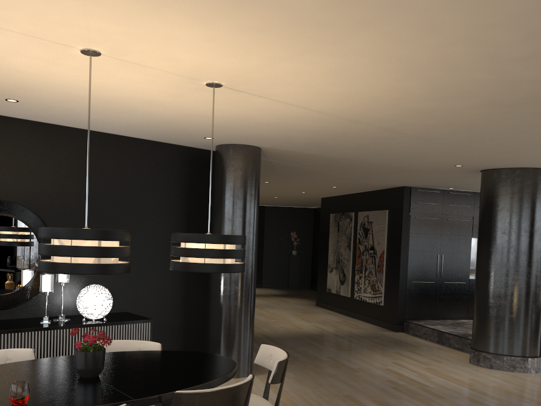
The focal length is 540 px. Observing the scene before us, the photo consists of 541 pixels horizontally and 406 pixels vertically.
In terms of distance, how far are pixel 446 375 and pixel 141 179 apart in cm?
452

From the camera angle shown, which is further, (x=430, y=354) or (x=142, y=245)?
(x=430, y=354)

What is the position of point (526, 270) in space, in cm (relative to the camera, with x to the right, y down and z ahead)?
(340, 91, 712)

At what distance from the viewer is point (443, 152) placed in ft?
20.6

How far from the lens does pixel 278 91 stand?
4.02 meters

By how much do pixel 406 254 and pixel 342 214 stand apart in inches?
100

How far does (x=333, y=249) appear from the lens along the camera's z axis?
1262cm

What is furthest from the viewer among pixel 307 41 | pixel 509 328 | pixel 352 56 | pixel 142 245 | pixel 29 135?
pixel 509 328

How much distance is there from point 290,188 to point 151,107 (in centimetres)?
696

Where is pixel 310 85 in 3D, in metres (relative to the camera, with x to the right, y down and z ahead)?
(0.28, -0.81, 3.85)

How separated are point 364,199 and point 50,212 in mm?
7370

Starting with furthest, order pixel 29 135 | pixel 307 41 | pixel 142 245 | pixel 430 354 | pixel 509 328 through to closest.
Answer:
pixel 430 354 → pixel 509 328 → pixel 142 245 → pixel 29 135 → pixel 307 41

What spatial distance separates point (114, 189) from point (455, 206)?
6909mm

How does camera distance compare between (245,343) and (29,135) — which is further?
(245,343)

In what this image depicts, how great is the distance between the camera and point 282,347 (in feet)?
26.4

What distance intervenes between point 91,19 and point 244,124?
249 cm

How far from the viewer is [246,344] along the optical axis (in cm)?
621

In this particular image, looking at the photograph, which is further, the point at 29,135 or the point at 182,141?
the point at 182,141

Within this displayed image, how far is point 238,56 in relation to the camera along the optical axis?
3.29m

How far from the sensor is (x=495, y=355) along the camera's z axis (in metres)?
7.15

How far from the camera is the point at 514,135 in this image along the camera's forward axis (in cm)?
521

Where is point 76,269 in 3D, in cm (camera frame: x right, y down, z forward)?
(-109, 37, 297)

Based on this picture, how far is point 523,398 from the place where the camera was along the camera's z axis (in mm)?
5803
